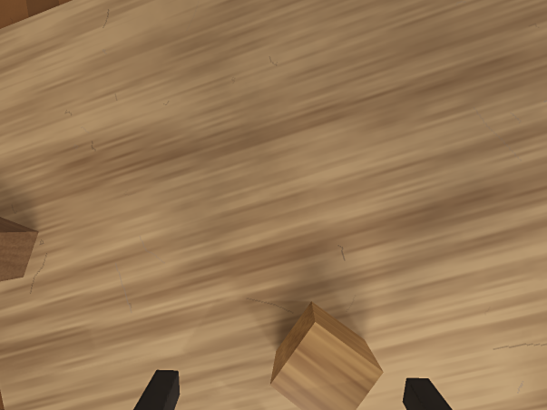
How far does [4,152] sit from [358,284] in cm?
19.9

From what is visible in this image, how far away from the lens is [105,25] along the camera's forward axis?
0.503ft

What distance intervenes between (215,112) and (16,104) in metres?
0.112

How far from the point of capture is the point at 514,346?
126 mm

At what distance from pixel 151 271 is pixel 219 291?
3.6cm

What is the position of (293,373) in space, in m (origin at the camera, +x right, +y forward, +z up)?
(0.007, 0.104, -0.062)

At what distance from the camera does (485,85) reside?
135 mm

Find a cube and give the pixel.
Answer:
(325, 368)

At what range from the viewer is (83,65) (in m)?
0.153

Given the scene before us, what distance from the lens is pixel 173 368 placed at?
0.137 metres

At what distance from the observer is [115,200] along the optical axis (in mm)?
146

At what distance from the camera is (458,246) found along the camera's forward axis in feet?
0.429

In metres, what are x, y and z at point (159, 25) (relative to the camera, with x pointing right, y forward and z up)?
(-0.060, 0.151, 0.093)

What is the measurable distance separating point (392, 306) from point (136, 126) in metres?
0.153

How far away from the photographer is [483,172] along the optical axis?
132 millimetres
